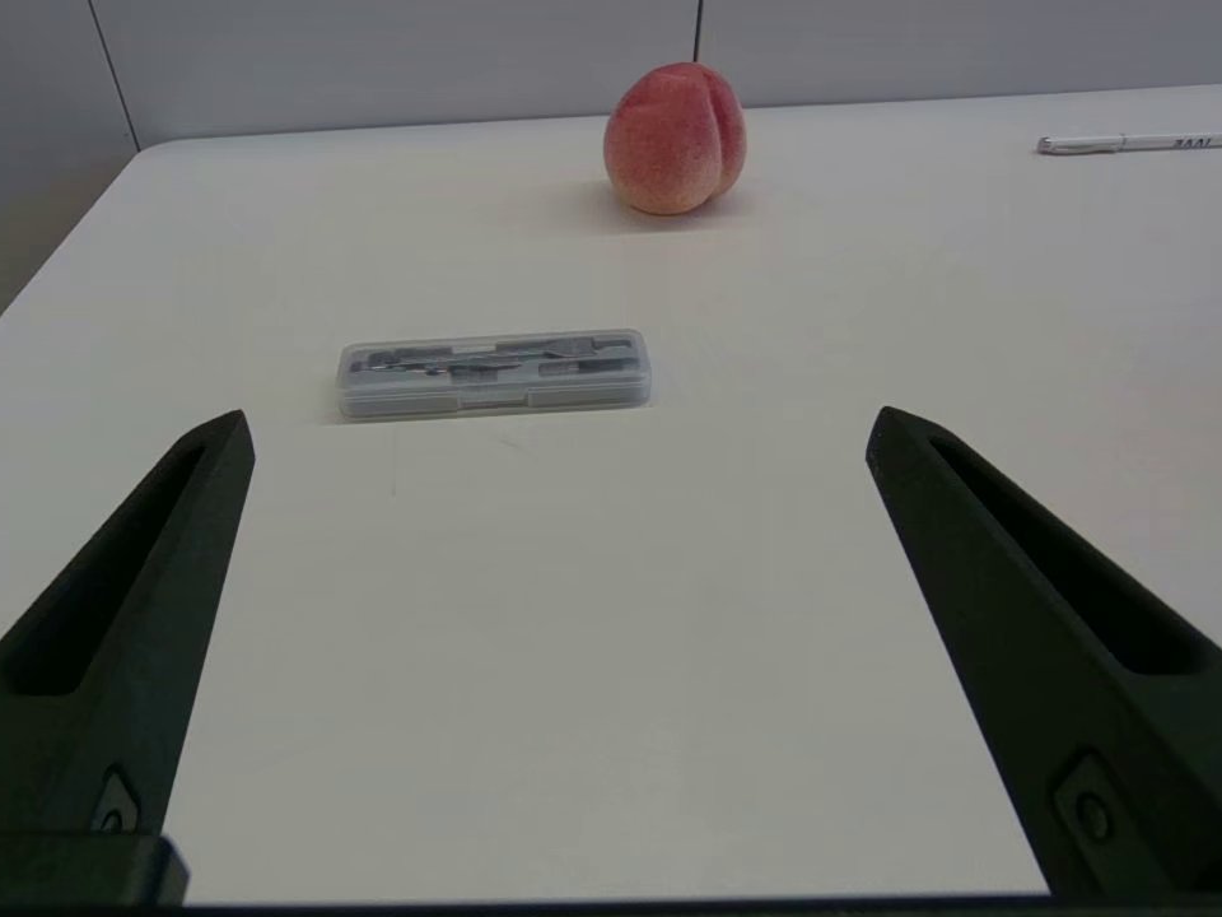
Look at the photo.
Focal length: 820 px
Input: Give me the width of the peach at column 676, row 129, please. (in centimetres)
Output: 7.4 centimetres
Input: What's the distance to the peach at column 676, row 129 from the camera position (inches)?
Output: 16.4 inches
